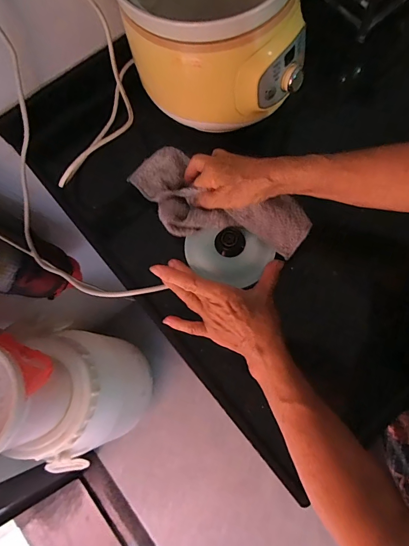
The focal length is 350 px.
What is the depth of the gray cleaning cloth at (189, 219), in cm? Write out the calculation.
Endpoints: (132, 174), (300, 246)
True size ≈ 22.3 cm
Size in pixels = sqrt((300 - 132)^2 + (246 - 174)^2) = 183 px
Distance from the camera = focal length * true size / size in pixels = 350 * 22.3 / 183 = 42.7 cm
